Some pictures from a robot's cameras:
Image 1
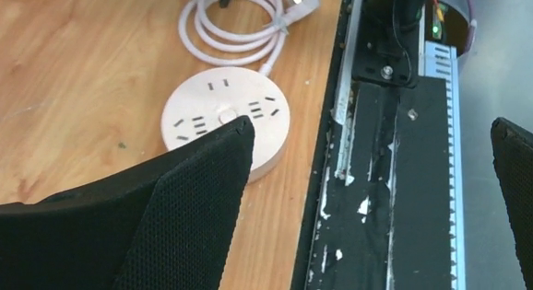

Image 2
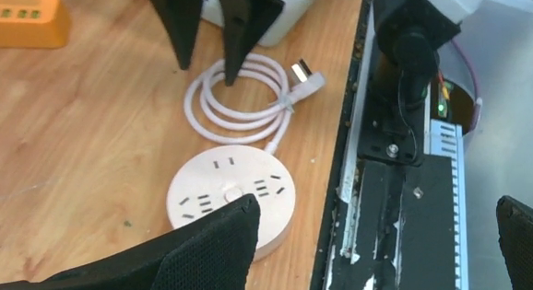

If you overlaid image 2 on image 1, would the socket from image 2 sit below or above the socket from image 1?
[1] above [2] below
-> [2] below
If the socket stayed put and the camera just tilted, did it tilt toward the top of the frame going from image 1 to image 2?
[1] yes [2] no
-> [1] yes
